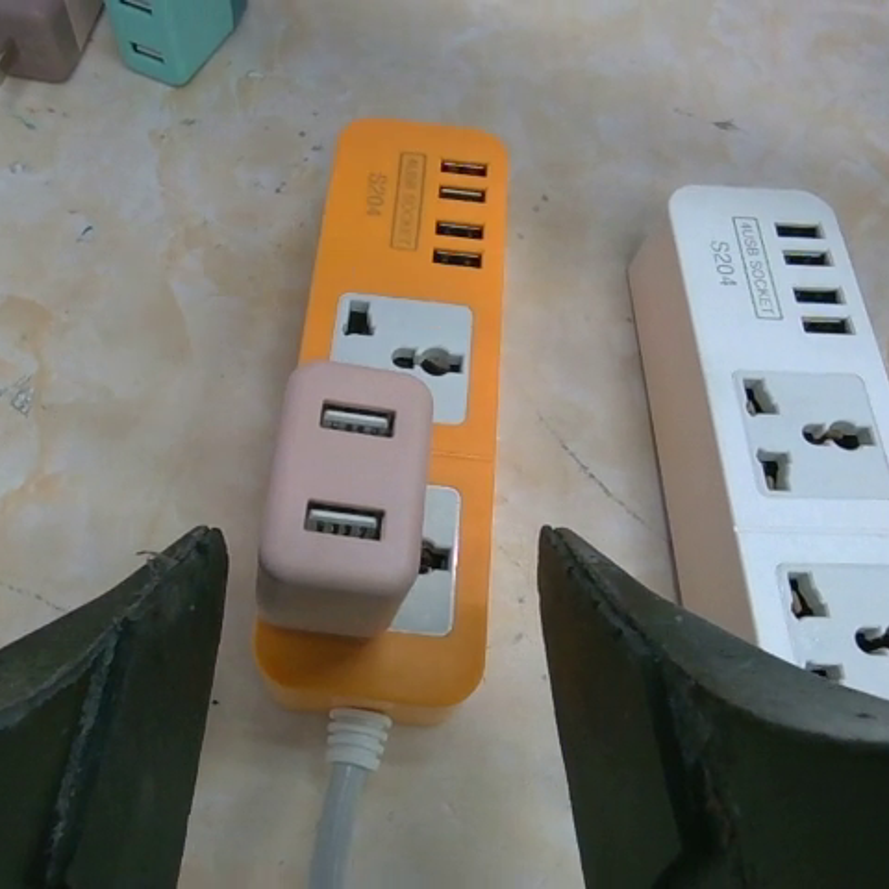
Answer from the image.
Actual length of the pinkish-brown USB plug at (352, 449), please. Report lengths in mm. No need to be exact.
Around 46 mm, longest side.
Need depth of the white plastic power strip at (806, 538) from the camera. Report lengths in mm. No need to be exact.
179 mm or so.
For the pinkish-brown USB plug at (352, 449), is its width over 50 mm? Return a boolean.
false
